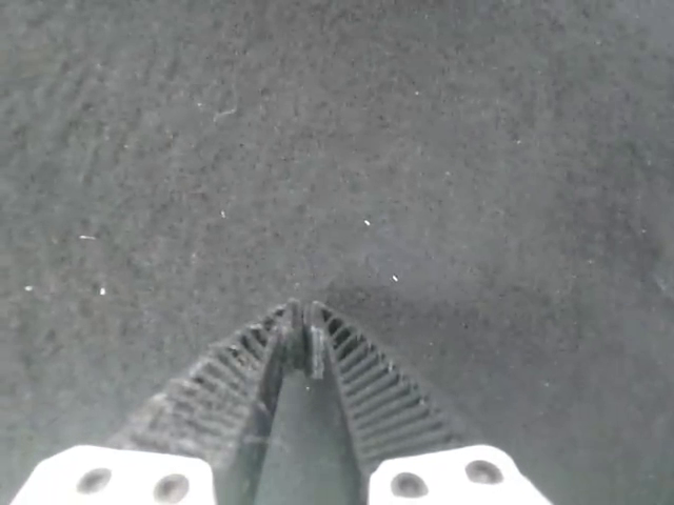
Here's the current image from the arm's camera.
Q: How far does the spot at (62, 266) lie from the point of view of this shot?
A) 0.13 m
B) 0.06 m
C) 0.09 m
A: A) 0.13 m
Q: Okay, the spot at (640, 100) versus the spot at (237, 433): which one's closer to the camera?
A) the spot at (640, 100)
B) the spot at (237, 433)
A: B) the spot at (237, 433)
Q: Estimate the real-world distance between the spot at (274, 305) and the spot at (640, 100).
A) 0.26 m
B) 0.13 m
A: B) 0.13 m
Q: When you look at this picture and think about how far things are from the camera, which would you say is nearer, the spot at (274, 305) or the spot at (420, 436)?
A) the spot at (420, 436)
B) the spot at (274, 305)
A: A) the spot at (420, 436)
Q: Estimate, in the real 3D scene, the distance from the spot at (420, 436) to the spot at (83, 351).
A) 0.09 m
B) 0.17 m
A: A) 0.09 m
